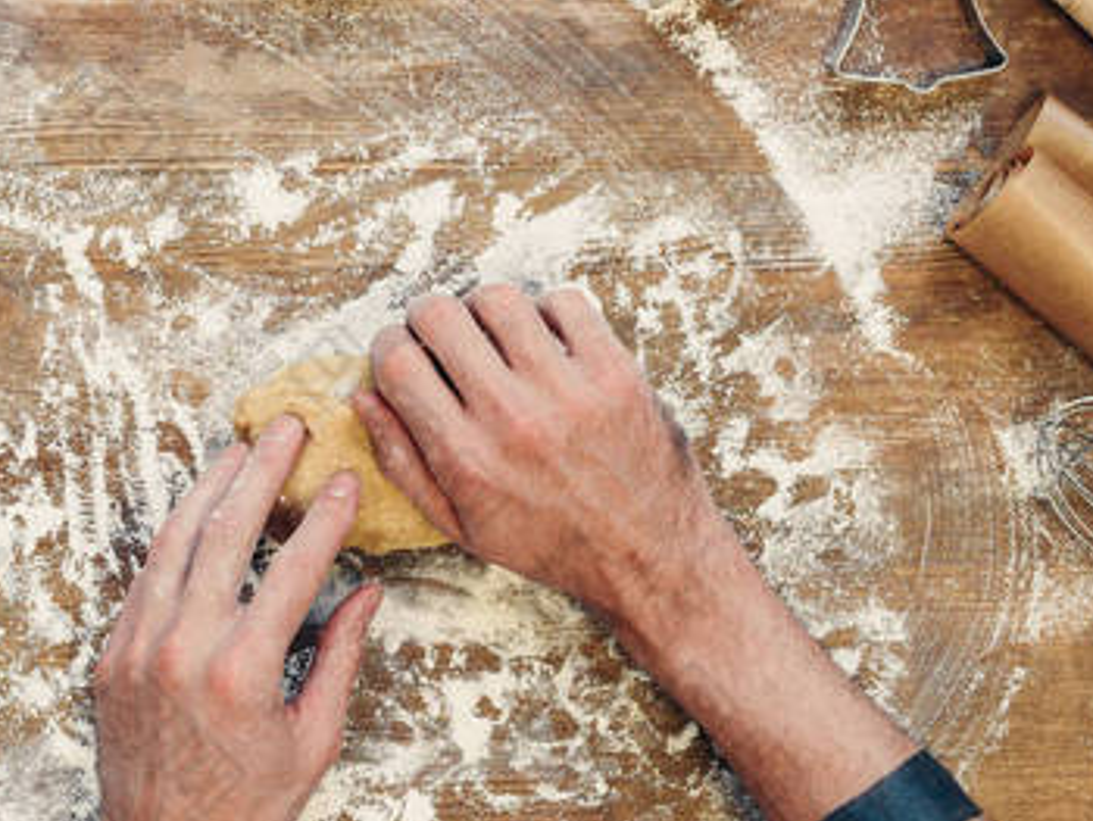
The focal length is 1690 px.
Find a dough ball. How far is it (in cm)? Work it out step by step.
Position in the image: (335, 451)
Edges: (279, 373), (407, 547)
Apparent size = sqrt((407 - 279)^2 + (547 - 373)^2) = 216 px
Real size ≈ 7.5 cm
Distance from the camera = focal length * real size / apparent size = 1690 * 7.5 / 216 = 58.7 cm
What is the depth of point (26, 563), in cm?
61.3
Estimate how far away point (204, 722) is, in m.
0.56
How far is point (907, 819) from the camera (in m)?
0.57
